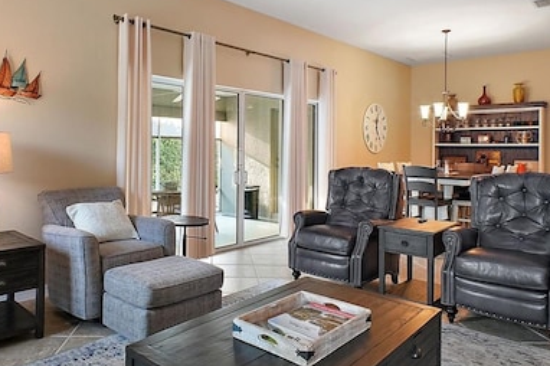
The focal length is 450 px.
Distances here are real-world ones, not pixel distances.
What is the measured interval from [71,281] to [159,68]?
242 cm

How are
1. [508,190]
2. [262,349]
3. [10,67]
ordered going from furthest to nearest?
[508,190] > [10,67] > [262,349]

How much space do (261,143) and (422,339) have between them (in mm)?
4234

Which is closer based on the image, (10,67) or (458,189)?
(10,67)

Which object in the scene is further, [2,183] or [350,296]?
[2,183]

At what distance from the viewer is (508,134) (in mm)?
8764

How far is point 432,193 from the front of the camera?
21.0ft

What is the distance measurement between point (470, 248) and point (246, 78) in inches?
129

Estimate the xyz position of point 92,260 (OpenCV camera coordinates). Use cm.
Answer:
(-126, 53, 301)

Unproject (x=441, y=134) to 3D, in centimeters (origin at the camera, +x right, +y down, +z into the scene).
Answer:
(324, -99, 932)

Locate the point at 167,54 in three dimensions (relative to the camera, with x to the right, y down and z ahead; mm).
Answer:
(-1157, -1387, 4637)

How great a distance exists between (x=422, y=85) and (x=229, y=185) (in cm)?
552

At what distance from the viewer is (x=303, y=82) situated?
6.38 metres

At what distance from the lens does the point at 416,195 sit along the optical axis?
6.87 metres

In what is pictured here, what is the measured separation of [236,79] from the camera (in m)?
5.56

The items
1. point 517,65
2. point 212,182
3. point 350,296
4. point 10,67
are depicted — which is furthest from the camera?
point 517,65

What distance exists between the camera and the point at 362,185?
4806mm

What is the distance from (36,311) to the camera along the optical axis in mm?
2906

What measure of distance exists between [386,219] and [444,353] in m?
1.60

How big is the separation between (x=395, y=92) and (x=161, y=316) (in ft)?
24.1

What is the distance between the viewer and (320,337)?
5.94 feet

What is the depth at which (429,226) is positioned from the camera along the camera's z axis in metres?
4.04

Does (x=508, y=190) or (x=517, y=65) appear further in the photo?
(x=517, y=65)
